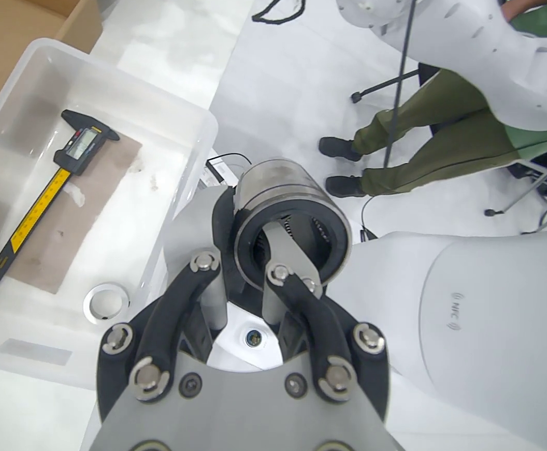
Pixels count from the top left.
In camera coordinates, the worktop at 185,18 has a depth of 35.4 cm.
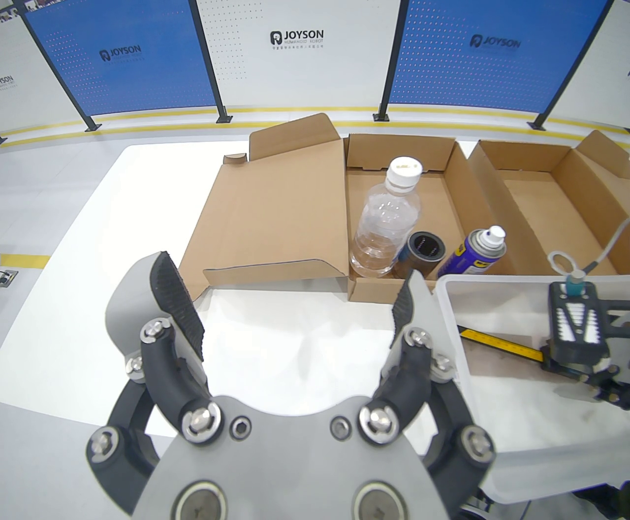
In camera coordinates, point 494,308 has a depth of 31.7 cm.
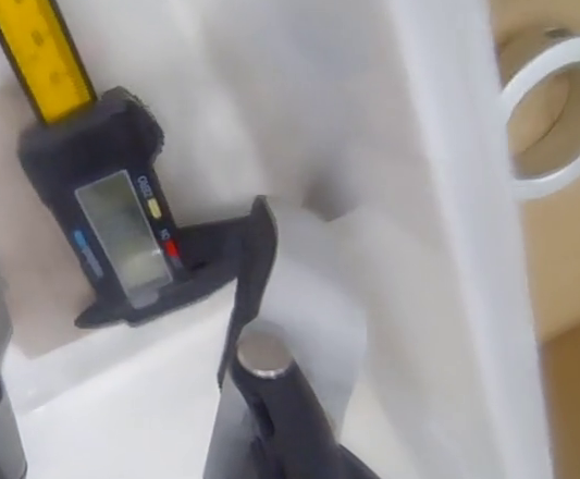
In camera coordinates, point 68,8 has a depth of 11.7 cm.
